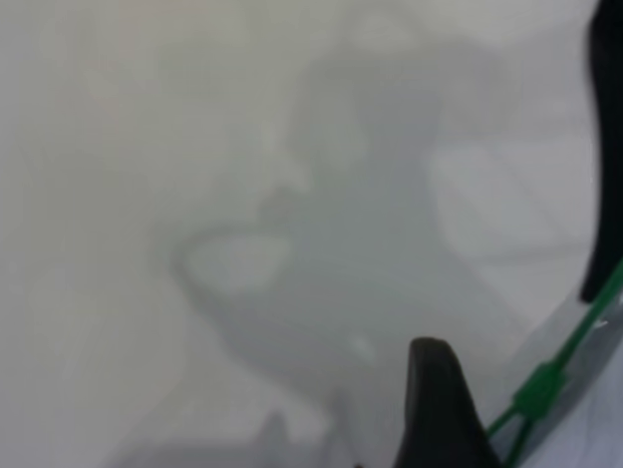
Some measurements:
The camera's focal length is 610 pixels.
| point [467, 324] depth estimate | 29.6 centimetres |
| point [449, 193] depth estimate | 33.1 centimetres |
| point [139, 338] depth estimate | 26.8 centimetres |
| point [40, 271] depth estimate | 27.2 centimetres |
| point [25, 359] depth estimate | 25.7 centimetres |
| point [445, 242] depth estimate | 31.4 centimetres |
